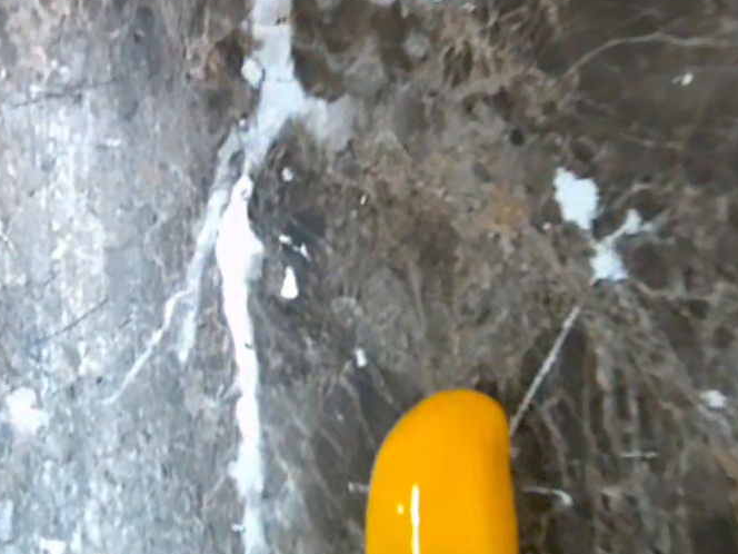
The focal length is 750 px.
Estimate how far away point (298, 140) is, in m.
0.153
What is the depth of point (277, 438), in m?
0.145
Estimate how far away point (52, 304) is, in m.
0.156
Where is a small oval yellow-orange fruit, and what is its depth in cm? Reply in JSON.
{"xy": [442, 546], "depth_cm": 11.9}
